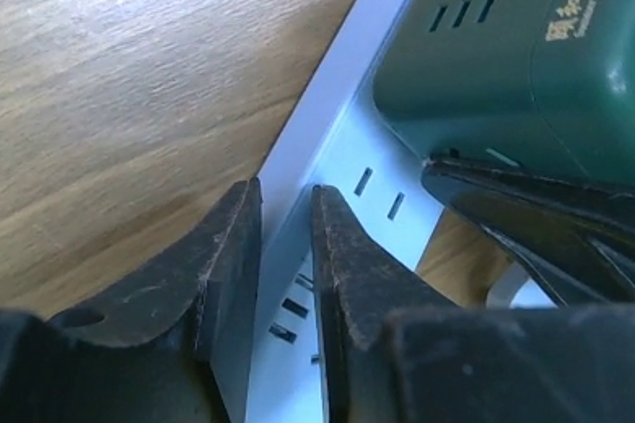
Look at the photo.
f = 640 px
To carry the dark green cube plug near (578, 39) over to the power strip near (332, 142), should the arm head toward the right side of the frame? no
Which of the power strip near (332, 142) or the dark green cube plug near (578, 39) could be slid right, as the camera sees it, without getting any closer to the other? the dark green cube plug
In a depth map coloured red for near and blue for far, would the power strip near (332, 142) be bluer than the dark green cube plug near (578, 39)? yes
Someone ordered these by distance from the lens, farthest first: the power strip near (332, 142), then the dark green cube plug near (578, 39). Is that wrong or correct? correct
